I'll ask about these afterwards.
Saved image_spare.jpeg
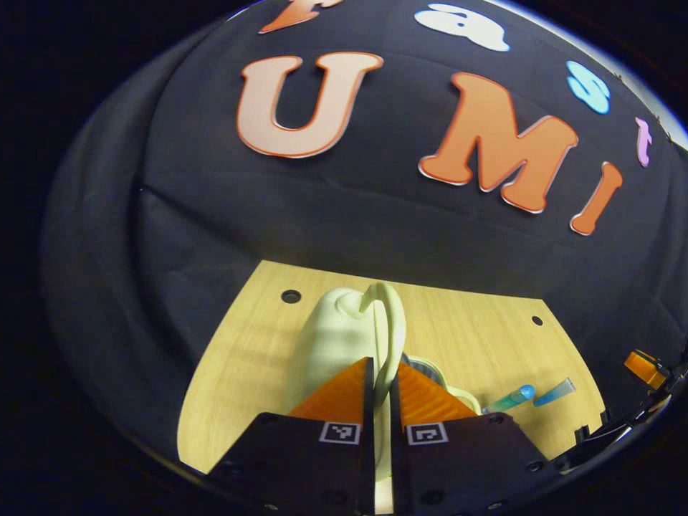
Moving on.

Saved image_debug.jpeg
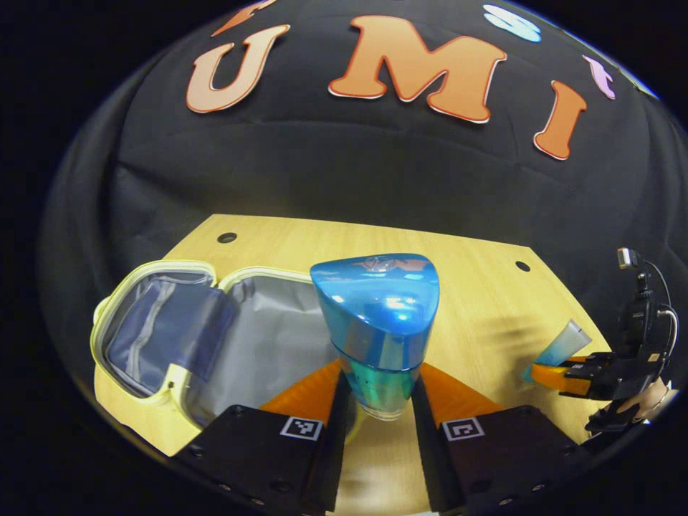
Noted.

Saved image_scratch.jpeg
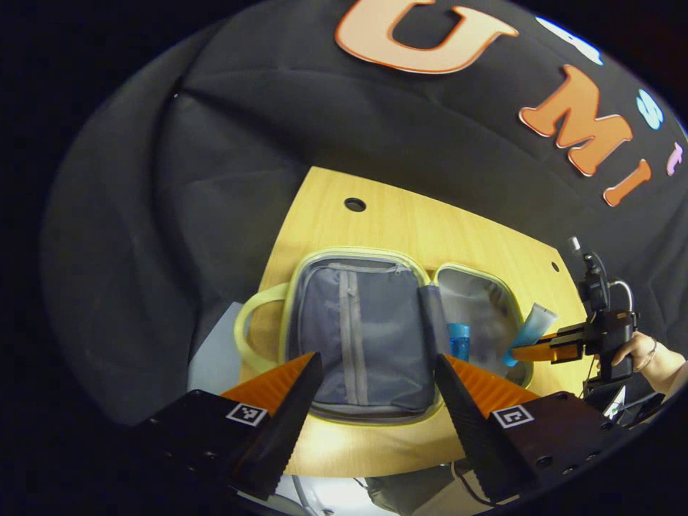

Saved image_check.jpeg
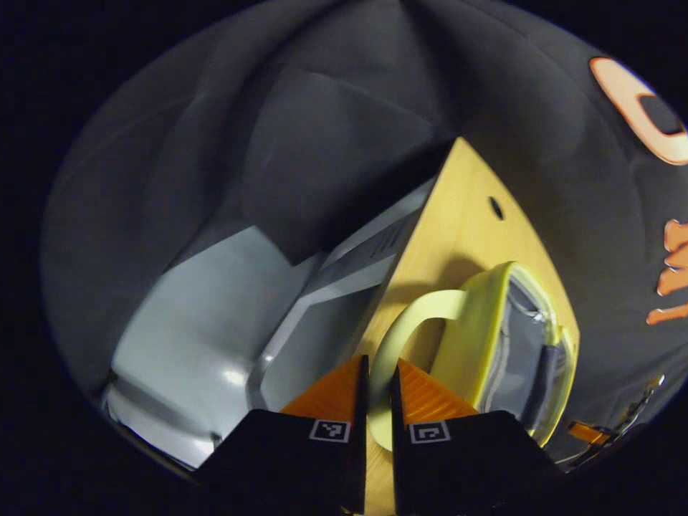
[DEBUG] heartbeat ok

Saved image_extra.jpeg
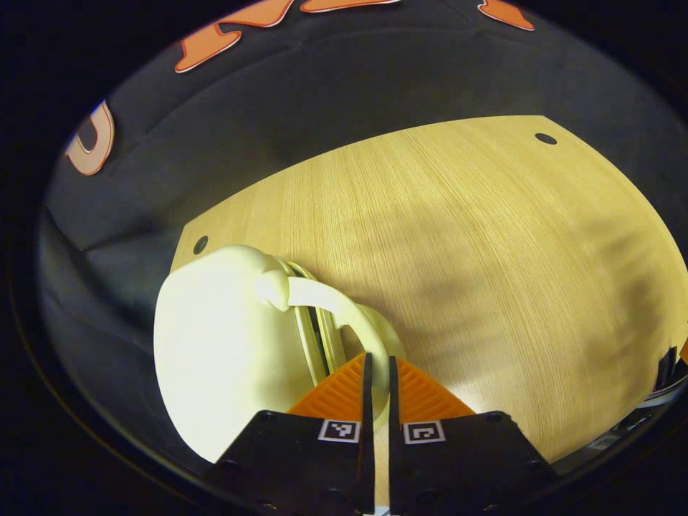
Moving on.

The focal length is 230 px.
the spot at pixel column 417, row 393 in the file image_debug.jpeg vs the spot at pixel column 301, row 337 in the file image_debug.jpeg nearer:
The spot at pixel column 417, row 393 in the file image_debug.jpeg.
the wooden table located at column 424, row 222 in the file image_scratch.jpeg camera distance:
0.572 meters.
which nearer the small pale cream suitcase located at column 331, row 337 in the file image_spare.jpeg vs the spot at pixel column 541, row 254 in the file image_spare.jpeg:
The small pale cream suitcase located at column 331, row 337 in the file image_spare.jpeg.
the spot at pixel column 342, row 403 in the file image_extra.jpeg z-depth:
0.090 meters.
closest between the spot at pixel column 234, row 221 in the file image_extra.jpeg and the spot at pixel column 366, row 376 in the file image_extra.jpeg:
The spot at pixel column 366, row 376 in the file image_extra.jpeg.
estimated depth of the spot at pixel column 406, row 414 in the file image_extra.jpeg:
0.078 meters.
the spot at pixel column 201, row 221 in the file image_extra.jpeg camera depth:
0.597 meters.
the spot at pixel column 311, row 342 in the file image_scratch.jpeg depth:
0.297 meters.
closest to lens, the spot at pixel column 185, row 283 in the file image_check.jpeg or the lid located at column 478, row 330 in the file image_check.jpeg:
The lid located at column 478, row 330 in the file image_check.jpeg.
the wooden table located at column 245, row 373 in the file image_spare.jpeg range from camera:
0.323 meters.
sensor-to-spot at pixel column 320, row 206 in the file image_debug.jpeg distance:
0.579 meters.
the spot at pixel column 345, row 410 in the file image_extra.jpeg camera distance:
0.085 meters.
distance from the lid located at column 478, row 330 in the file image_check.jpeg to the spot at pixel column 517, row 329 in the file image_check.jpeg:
0.136 meters.
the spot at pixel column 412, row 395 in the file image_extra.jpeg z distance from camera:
0.093 meters.
